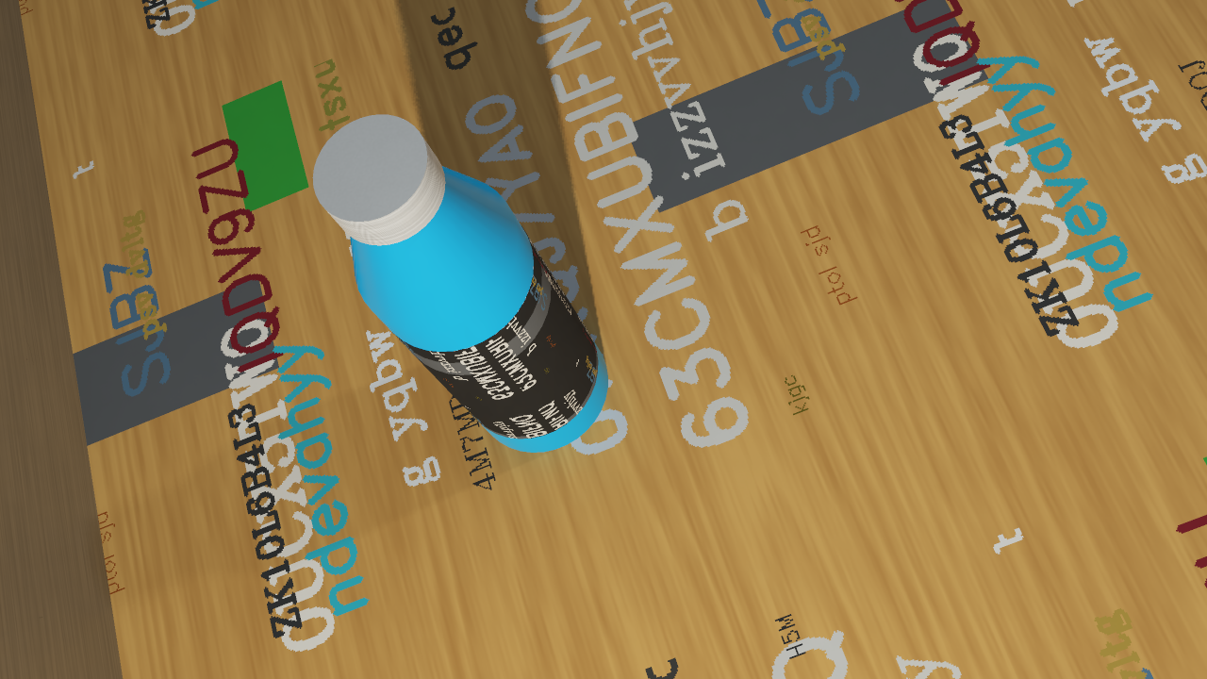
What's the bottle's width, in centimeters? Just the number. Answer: 4.6
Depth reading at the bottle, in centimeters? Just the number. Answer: 36.2
